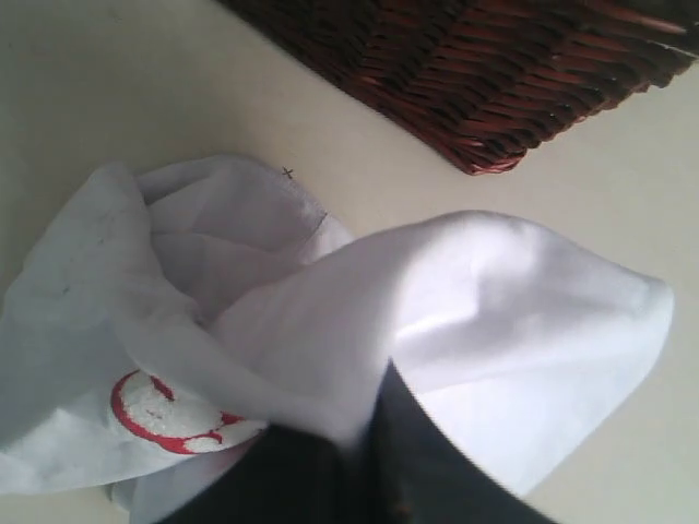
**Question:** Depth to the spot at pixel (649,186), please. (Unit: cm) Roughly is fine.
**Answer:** About 42 cm

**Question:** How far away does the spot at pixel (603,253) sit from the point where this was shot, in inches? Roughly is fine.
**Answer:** About 16 in

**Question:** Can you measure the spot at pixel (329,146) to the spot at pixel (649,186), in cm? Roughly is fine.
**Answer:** About 25 cm

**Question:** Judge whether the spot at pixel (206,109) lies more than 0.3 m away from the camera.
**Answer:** Yep

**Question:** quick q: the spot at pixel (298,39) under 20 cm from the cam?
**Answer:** Nope

